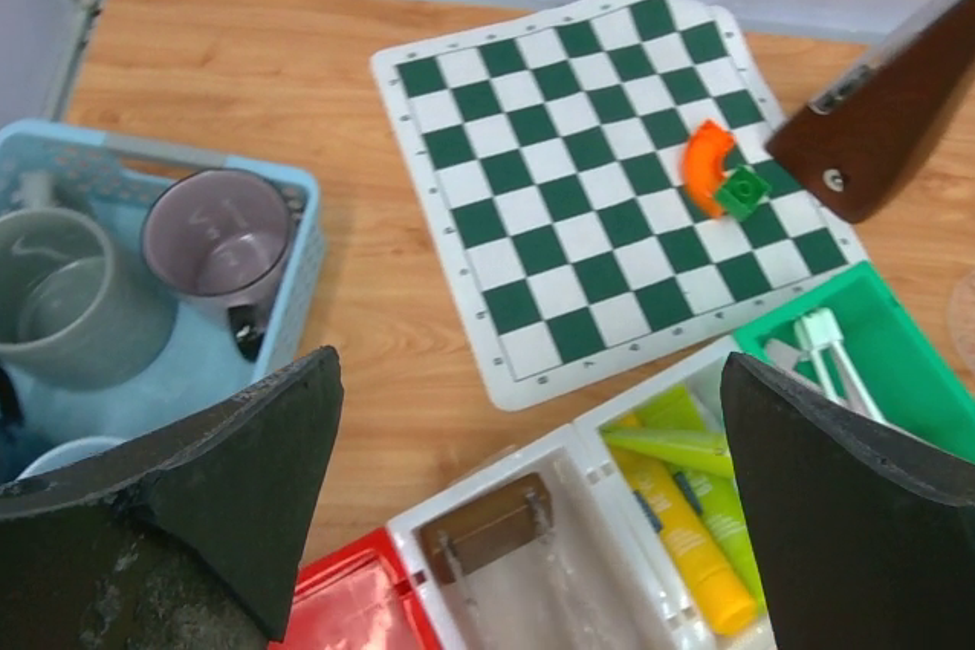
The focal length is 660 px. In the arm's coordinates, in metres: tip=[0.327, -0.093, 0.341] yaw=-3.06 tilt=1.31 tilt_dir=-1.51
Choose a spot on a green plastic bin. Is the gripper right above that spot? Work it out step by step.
Green plastic bin: at (923, 398)
Going straight down, the gripper lands at: (489, 501)
Gap right in the image ≈ 0.293 m
Gap up in the image ≈ 0.072 m
Image right, in the arm's axes = (cos(yaw), sin(yaw)) = (cos(-3.06), sin(-3.06)) = (-0.997, -0.082)
Image up, in the arm's axes = (-sin(yaw), cos(yaw)) = (0.082, -0.997)
Move = gap right · image right + gap up · image up = 0.293 · (-0.997, -0.082) + 0.072 · (0.082, -0.997) = (-0.286, -0.096) m
Target = tip + move = (0.327, -0.093) + (-0.286, -0.096) = (0.041, -0.189) m
Length of the move = √((-0.286)² + (-0.096)²) = 0.302 m
Lined up (within 0.02 m)? 0.302 ≥ 0.02, so no
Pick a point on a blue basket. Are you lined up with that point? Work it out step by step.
Blue basket: at (199, 370)
Going straight down, the gripper lands at: (489, 501)
Gap right in the image ≈ -0.202 m
Gap up in the image ≈ 0.089 m
Image right, in the arm's axes = (cos(yaw), sin(yaw)) = (cos(-3.06), sin(-3.06)) = (-0.997, -0.082)
Image up, in the arm's axes = (-sin(yaw), cos(yaw)) = (0.082, -0.997)
Move = gap right · image right + gap up · image up = -0.202 · (-0.997, -0.082) + 0.089 · (0.082, -0.997) = (0.209, -0.072) m
Target = tip + move = (0.327, -0.093) + (0.209, -0.072) = (0.536, -0.165) m
Length of the move = √(0.209² + (-0.072)²) = 0.221 m
Lined up (within 0.02 m)? 0.221 ≥ 0.02, so no
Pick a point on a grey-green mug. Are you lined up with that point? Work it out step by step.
Grey-green mug: at (55, 305)
Going straight down, the gripper lands at: (489, 501)
Gap right in the image ≈ -0.298 m
Gap up in the image ≈ 0.125 m
Image right, in the arm's axes = (cos(yaw), sin(yaw)) = (cos(-3.06), sin(-3.06)) = (-0.997, -0.082)
Image up, in the arm's axes = (-sin(yaw), cos(yaw)) = (0.082, -0.997)
Move = gap right · image right + gap up · image up = -0.298 · (-0.997, -0.082) + 0.125 · (0.082, -0.997) = (0.307, -0.100) m
Target = tip + move = (0.327, -0.093) + (0.307, -0.100) = (0.634, -0.193) m
Length of the move = √(0.307² + (-0.100)²) = 0.323 m
Lined up (within 0.02 m)? 0.323 ≥ 0.02, so no
